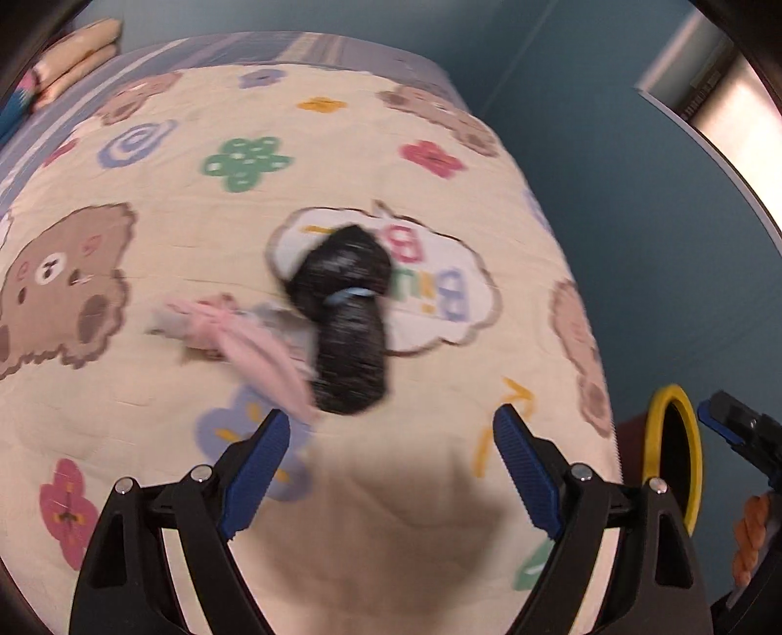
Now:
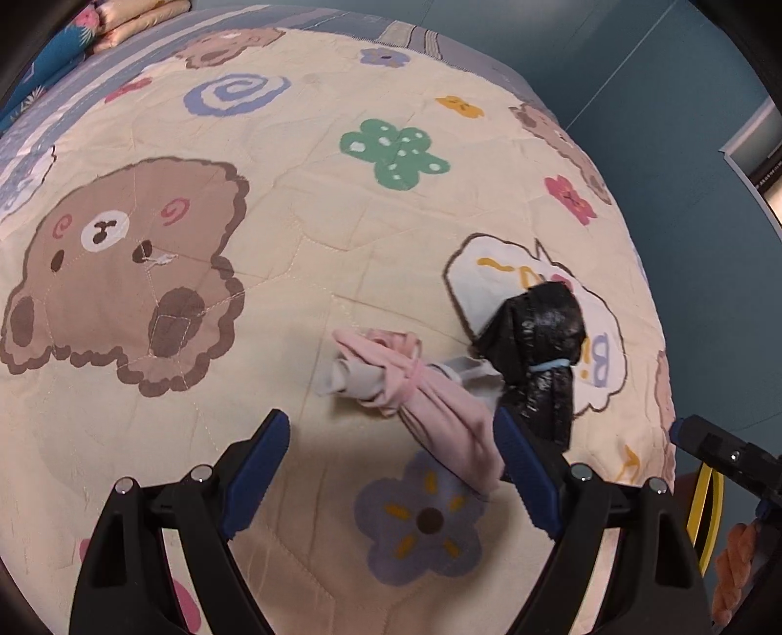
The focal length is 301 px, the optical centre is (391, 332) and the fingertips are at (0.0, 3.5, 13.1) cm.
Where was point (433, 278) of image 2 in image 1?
[257, 251]
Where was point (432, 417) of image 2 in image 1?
[235, 350]
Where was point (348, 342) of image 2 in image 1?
[173, 303]
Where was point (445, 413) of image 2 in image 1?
[244, 346]
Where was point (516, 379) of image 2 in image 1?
[313, 314]
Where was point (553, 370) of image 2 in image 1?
[346, 300]
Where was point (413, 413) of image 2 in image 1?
[225, 351]
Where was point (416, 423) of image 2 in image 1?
[227, 357]
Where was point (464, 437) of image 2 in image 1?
[263, 365]
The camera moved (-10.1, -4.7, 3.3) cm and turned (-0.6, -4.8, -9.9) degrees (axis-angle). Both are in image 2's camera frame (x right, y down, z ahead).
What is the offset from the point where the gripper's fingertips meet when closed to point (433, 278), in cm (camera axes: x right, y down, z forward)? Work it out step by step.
Same point in image 1: (257, 251)
Lens distortion: too large to triangulate
Depth by eye ~ 19.0 cm
Right of the camera = (x - centre x) * depth / focal length = (433 - 391) * 19.0 / 301 = 2.7 cm
Down from the camera = (y - centre y) * depth / focal length = (278 - 332) * 19.0 / 301 = -3.4 cm
Offset = (right, down, depth) - fingertips = (2.7, -3.4, 19.0) - (0.0, 3.5, 13.1) = (2.7, -6.9, 5.9) cm
Between the fingers? no
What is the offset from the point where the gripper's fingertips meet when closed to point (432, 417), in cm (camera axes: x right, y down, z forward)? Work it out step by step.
Same point in image 1: (235, 350)
Lens distortion: too large to triangulate
Depth by eye ~ 14.0 cm
Right of the camera ~ 2.0 cm
Down from the camera ~ 4.1 cm
Offset = (right, down, depth) - fingertips = (2.0, 4.1, 14.0) - (0.0, 3.5, 13.1) = (2.0, 0.6, 0.9) cm
Between the fingers? maybe
